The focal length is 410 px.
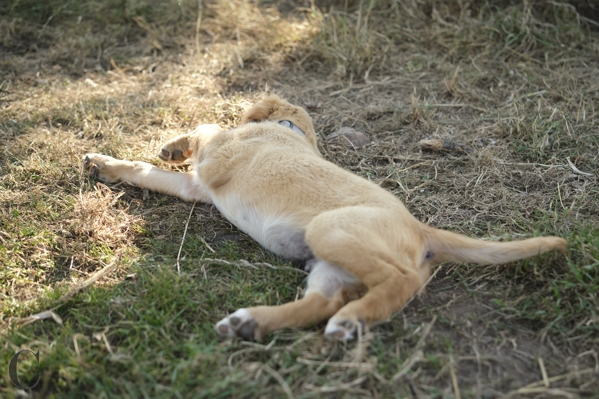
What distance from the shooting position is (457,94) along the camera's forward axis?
4887 mm

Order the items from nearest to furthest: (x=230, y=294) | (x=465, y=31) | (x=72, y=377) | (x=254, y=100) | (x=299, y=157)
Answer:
(x=72, y=377) → (x=230, y=294) → (x=299, y=157) → (x=254, y=100) → (x=465, y=31)

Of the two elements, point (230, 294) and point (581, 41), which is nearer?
point (230, 294)

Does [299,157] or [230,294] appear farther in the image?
[299,157]

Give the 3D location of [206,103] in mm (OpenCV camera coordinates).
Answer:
(-1078, -1110, 4766)

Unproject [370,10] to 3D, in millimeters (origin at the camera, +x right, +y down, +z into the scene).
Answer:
(1048, -2800, 6094)

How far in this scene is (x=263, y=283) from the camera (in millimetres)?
2605

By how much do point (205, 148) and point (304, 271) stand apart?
1.48 meters

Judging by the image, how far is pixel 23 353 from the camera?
6.55 feet

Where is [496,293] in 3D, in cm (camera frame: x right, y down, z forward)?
(123, 59, 257)

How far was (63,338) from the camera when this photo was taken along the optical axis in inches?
83.7

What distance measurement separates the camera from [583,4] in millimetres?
5840

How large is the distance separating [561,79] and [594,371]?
4043 millimetres

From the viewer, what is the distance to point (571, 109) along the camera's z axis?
4488 millimetres

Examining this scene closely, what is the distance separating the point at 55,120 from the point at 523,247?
178 inches

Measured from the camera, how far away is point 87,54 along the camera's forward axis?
18.2 feet

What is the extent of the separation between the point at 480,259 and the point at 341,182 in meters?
1.01

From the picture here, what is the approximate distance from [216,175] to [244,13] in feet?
13.3

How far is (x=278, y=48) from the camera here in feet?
18.8

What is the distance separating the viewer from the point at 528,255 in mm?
2553

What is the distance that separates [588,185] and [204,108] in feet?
12.6

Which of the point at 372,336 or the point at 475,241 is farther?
the point at 475,241

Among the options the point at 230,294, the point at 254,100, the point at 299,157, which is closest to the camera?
the point at 230,294
